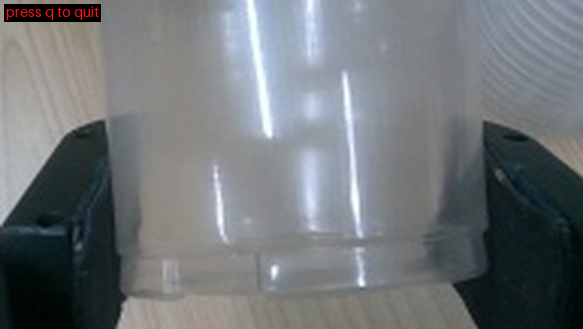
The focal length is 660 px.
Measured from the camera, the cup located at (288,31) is 8cm away.
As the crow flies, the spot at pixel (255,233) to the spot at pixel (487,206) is 3cm.
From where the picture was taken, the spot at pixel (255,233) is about 8cm away.
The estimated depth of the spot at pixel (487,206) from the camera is 9cm.
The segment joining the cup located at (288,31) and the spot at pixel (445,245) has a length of 3cm.
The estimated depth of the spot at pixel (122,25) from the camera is 8cm.
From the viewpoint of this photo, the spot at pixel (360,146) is 8cm away.
